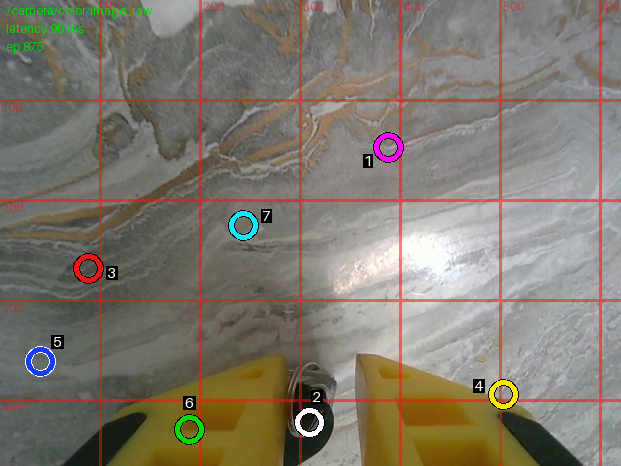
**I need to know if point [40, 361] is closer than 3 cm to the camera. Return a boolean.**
False

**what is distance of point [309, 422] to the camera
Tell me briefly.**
9.0 cm.

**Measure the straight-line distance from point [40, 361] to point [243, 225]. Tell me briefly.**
That's roughly 5.1 cm.

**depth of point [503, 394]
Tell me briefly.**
Point [503, 394] sits about 12.8 cm away.

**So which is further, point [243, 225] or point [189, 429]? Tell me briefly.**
It's point [243, 225].

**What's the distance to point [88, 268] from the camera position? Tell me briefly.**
I'd say 7.8 cm.

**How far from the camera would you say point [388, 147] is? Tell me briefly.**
Roughly 9.4 cm.

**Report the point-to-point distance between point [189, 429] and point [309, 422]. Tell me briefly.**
~3.3 cm

